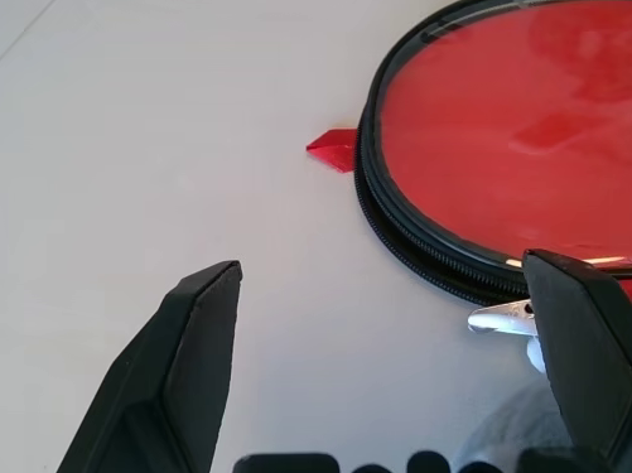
If I'm looking through this camera, how far away is the shiny metal clasp at column 498, row 317?
7.2 in
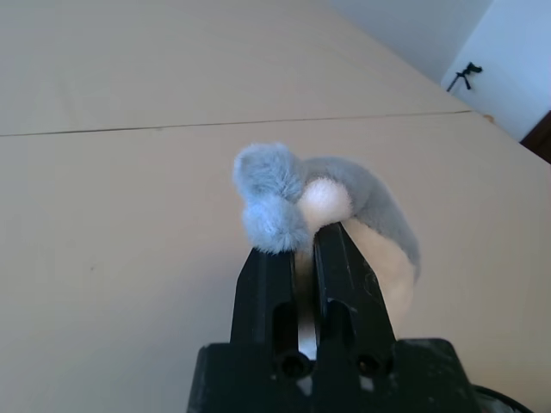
If I'm looking through this camera, how far away is the spot at column 79, row 175?
9.7 in
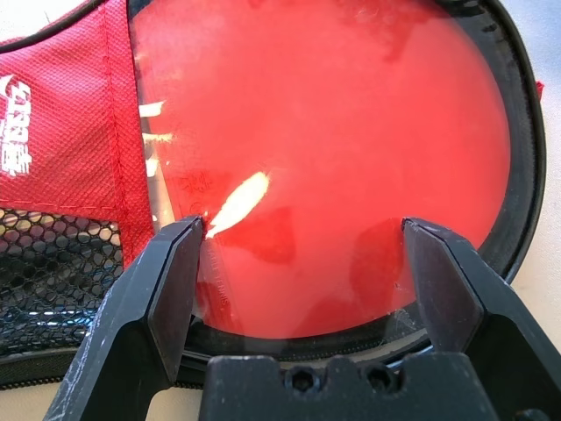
If I'm looking through this camera, how far away is the spot at column 24, row 208?
4.5 in
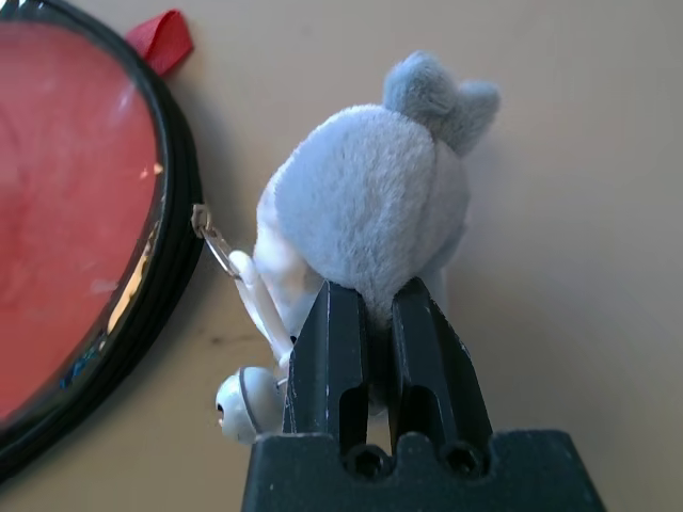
If I'm looking through this camera, how far away is the spot at column 518, row 101?
6.1 in
